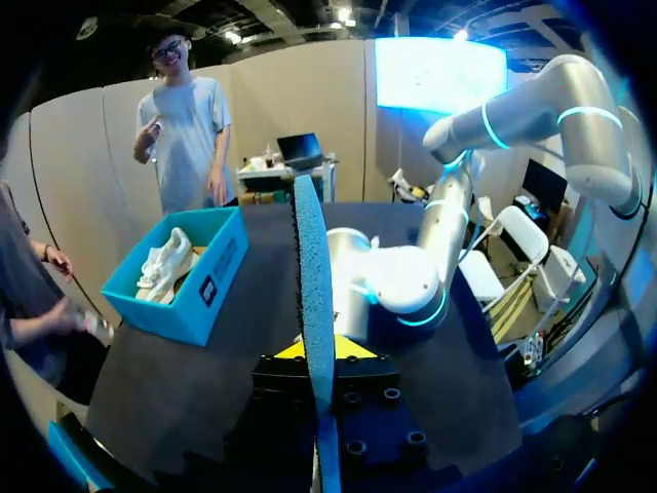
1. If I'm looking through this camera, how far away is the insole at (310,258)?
~7.6 centimetres.
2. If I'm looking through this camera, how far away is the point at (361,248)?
~34.7 centimetres.
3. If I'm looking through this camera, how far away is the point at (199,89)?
~62.2 centimetres.
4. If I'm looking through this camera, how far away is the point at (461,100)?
~102.9 centimetres.
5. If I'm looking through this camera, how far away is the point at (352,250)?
~34.5 centimetres.
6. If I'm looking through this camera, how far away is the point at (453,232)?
~35.7 centimetres.
